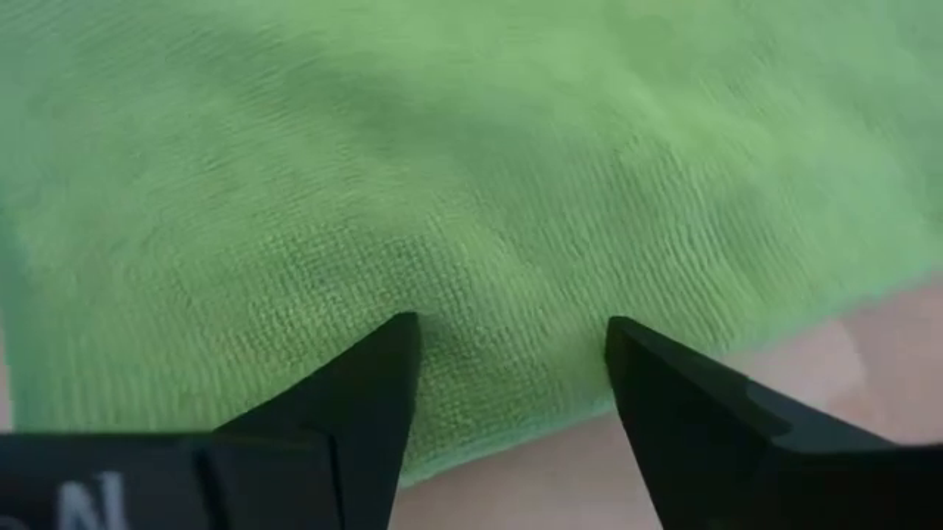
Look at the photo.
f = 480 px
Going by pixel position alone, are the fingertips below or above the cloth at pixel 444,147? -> below
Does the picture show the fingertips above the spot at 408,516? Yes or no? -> yes
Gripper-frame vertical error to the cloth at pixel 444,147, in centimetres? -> up 4.1 centimetres
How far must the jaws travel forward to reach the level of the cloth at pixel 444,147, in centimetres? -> around 2.7 centimetres
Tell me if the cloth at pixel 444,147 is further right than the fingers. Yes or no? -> no
